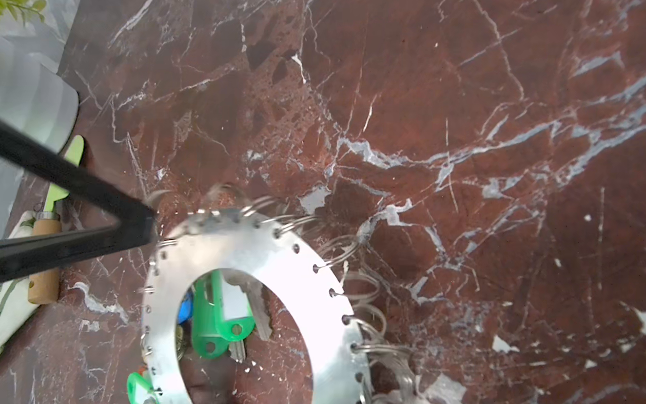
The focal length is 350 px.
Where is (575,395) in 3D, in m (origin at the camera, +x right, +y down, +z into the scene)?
(0.088, 0.063, 0.108)

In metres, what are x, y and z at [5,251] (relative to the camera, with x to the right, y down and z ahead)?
(-0.115, 0.017, 0.136)

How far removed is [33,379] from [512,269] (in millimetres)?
452

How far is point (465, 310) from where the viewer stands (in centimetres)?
13.7

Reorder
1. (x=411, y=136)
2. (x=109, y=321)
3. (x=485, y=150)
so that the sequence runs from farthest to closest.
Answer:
1. (x=109, y=321)
2. (x=411, y=136)
3. (x=485, y=150)

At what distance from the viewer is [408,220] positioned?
0.164 metres

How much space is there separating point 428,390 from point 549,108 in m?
0.122

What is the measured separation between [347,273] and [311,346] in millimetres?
41

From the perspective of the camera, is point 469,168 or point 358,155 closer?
point 469,168

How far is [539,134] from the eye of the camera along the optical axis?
0.140 metres

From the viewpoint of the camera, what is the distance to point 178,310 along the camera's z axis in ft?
0.632

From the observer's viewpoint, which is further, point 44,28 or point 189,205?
point 44,28

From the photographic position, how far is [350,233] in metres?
0.182

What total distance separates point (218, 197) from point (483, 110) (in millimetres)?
182

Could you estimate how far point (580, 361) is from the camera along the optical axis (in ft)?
0.360

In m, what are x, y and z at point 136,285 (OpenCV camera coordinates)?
(-0.150, 0.065, 0.292)

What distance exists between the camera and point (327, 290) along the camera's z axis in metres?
0.145

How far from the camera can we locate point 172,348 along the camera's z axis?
19.6cm

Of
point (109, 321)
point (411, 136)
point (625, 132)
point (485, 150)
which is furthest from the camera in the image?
point (109, 321)

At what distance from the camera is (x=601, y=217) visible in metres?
0.118

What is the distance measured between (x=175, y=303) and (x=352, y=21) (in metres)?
0.187

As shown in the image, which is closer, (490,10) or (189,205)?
(490,10)
